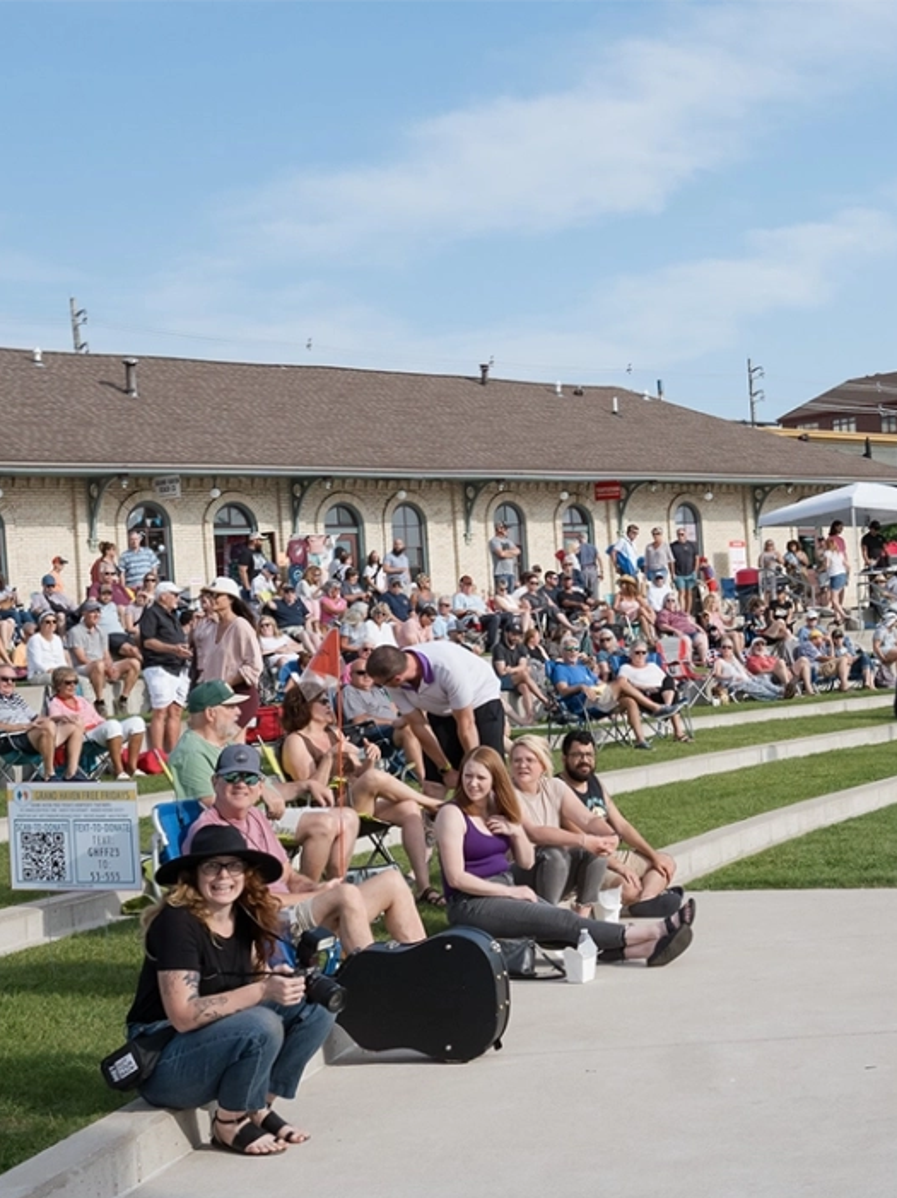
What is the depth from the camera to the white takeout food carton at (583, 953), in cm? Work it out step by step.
Edges: (583, 929), (581, 984)
True span across the line of sight ≈ 26.6 cm
Span in the image = √((583 - 581)² + (984 - 929)²) = 55 px
Focal length ≈ 1830 px
Depth = focal length · true span / span in the image = 1830 · 26.6 / 55 = 885.1 cm
